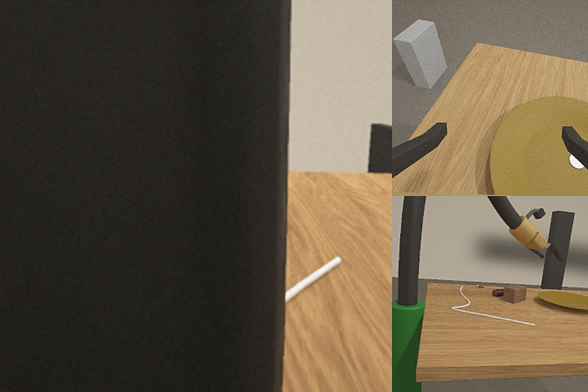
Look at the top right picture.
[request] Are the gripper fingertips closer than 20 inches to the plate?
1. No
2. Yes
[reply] 2
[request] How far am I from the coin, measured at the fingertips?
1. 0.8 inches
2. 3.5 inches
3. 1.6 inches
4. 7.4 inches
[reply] 4
